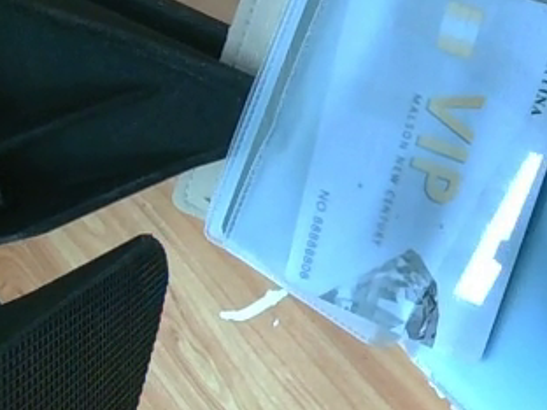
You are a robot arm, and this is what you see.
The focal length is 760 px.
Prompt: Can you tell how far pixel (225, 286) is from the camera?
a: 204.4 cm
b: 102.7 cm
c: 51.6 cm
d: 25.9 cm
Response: d

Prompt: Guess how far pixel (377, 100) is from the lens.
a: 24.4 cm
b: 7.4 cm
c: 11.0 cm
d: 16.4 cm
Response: d

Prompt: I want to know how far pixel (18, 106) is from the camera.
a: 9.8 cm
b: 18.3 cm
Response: b

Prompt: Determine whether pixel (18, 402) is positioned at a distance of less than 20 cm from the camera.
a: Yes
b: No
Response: a

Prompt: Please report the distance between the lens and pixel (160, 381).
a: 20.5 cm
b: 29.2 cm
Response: b

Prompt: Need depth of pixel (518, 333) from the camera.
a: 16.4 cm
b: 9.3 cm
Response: a

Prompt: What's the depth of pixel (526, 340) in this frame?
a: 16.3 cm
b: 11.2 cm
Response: a

